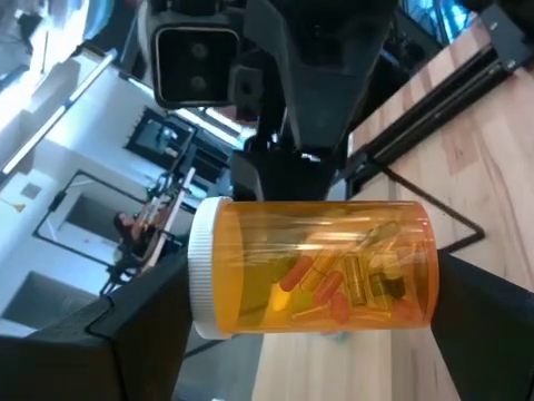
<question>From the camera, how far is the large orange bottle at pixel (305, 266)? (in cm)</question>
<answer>approximately 9.2 centimeters</answer>
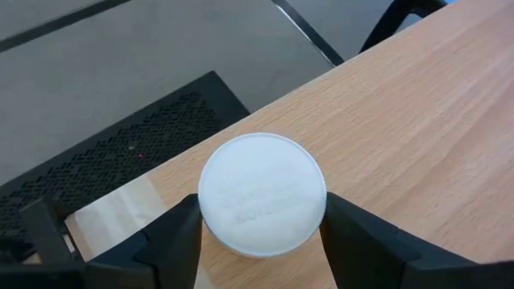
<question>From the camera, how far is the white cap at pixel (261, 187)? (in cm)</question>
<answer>approximately 10.0 centimeters</answer>
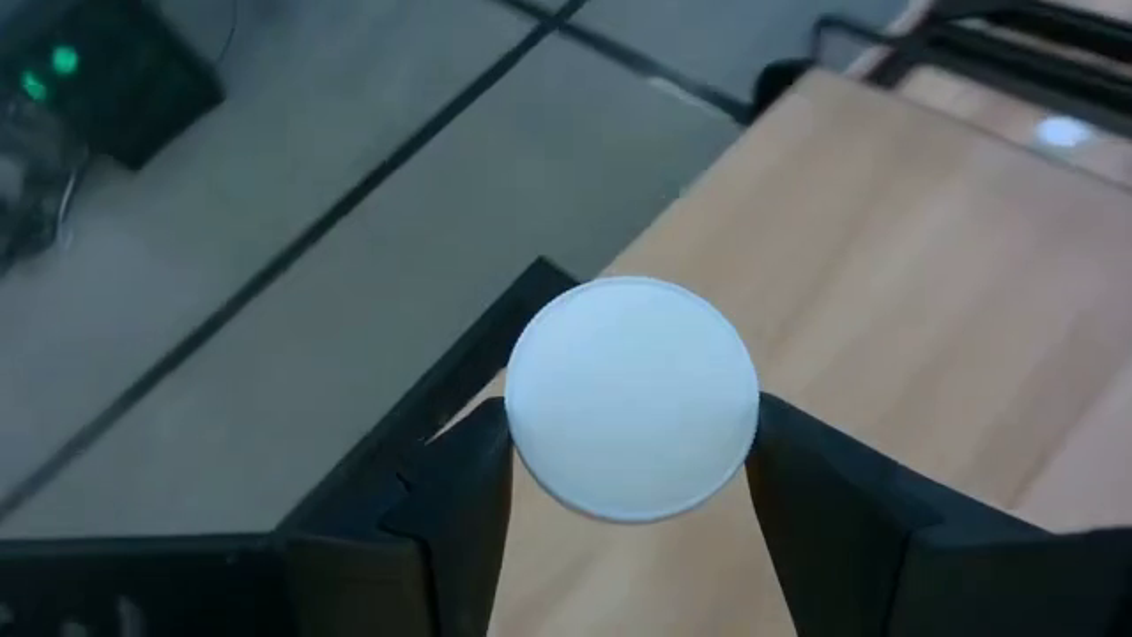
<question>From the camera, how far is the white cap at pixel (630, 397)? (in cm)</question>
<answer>approximately 9.9 centimeters</answer>
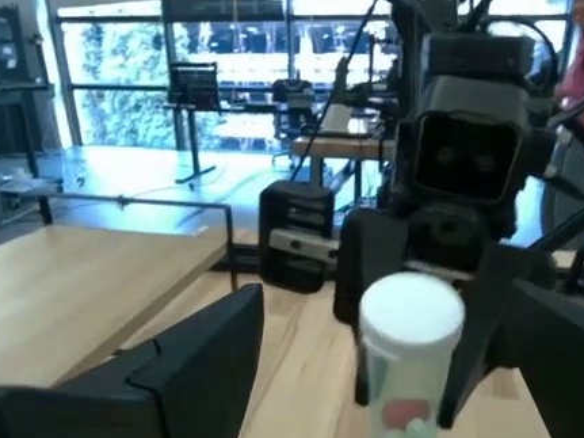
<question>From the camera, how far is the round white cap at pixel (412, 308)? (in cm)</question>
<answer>approximately 11.2 centimeters</answer>
